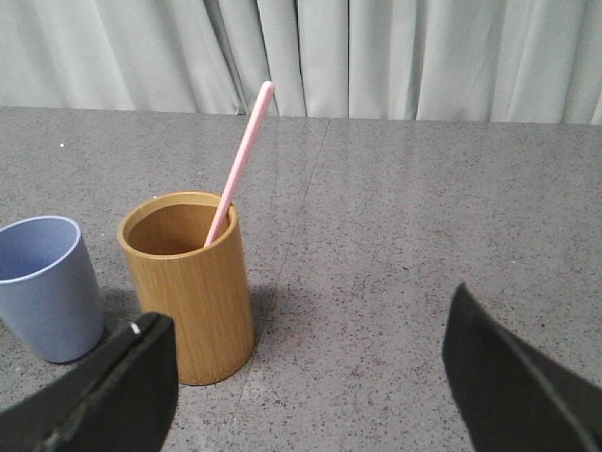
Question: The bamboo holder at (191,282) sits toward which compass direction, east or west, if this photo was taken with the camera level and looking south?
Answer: east

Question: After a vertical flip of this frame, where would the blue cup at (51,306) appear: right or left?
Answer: left

